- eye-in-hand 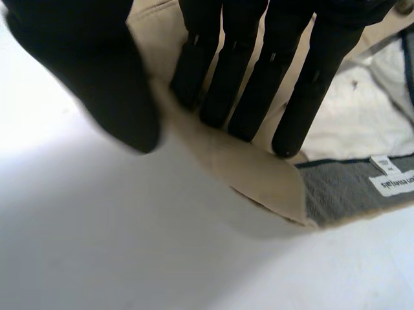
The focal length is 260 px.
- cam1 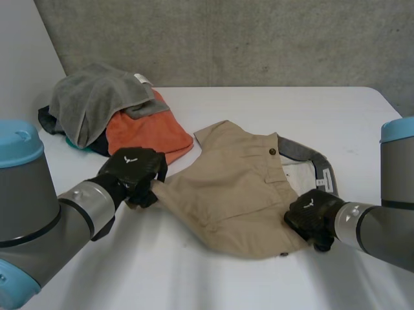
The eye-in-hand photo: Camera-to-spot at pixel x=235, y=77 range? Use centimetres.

Approx. 15.3cm

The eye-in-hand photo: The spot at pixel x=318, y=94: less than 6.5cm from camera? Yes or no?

No

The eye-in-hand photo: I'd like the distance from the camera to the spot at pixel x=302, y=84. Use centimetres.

Approx. 13.5cm

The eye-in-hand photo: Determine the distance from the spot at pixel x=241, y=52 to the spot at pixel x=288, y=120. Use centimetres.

Approx. 4.8cm

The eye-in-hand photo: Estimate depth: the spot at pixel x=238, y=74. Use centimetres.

Approx. 15.3cm

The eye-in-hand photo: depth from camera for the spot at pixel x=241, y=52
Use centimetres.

Approx. 14.7cm

